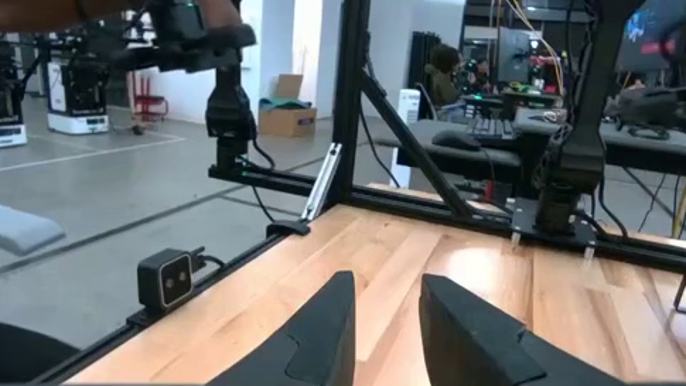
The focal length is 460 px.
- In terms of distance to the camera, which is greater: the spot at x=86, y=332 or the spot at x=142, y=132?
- the spot at x=142, y=132
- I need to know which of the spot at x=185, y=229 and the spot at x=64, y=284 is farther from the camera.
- the spot at x=185, y=229
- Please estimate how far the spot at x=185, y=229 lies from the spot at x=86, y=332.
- 1.13 metres
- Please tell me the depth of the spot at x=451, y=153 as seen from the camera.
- 1.13 metres
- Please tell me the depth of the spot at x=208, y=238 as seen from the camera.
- 2.79 metres
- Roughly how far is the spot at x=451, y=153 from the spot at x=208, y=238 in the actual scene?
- 2.01 metres
